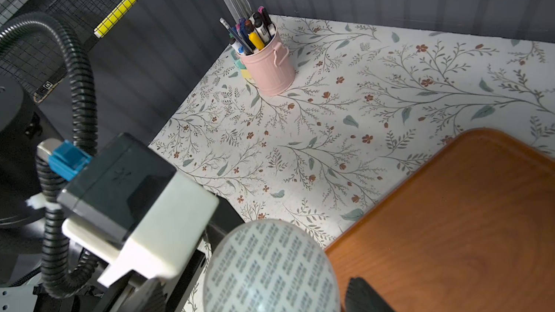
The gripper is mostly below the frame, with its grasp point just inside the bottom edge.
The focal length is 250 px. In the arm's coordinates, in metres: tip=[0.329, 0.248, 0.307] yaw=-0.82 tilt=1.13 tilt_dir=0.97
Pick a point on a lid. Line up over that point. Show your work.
Lid: at (271, 298)
Where the gripper would land: (264, 294)
Gap right in the image ≈ 0.002 m
Gap up in the image ≈ -0.001 m
Image right, in the arm's axes = (cos(yaw), sin(yaw)) = (cos(-0.82), sin(-0.82)) = (0.682, -0.731)
Image up, in the arm's axes = (-sin(yaw), cos(yaw)) = (0.731, 0.682)
Move = gap right × image right + gap up × image up = 0.002 × (0.682, -0.731) + (-0.001) × (0.731, 0.682) = (0.001, -0.002) m
New position = tip + move = (0.329, 0.248) + (0.001, -0.002) = (0.330, 0.246) m
Length of the move = √(0.001² + (-0.002)²) = 0.002 m
Lined up already (within 0.02 m)? 0.002 < 0.02, so yes
